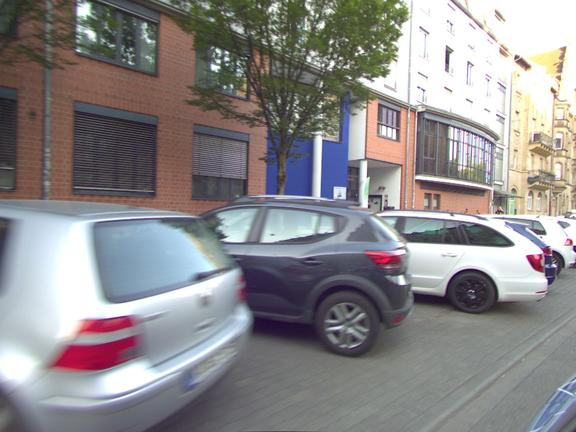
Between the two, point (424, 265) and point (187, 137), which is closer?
point (424, 265)

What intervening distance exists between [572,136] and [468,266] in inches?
2278

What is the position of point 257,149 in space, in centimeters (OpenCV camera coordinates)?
(-122, -255, 1410)

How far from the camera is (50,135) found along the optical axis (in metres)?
9.50

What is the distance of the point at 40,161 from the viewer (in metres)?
9.38

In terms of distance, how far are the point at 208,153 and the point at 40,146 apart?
16.6 ft

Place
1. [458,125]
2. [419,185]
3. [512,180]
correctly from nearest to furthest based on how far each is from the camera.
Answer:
1. [419,185]
2. [458,125]
3. [512,180]

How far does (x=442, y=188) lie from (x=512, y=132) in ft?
47.7

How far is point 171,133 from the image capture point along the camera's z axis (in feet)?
38.6

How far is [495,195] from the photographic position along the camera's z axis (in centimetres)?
3122

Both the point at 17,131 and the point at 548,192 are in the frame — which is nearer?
the point at 17,131

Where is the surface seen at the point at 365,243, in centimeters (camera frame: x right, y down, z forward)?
(79, 27, 368)

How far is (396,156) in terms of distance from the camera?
20.7 m

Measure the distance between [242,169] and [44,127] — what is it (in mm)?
6523

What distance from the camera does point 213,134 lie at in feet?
42.0

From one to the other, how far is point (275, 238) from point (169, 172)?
28.6 feet

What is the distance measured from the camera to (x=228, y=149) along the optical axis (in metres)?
13.3

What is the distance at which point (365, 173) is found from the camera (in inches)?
754

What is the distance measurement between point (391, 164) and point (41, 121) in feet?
58.9

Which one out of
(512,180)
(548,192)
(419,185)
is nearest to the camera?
(419,185)

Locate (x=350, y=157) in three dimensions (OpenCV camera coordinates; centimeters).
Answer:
(341, -312, 1971)

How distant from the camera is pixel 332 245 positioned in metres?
3.73

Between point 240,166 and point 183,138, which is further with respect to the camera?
point 240,166
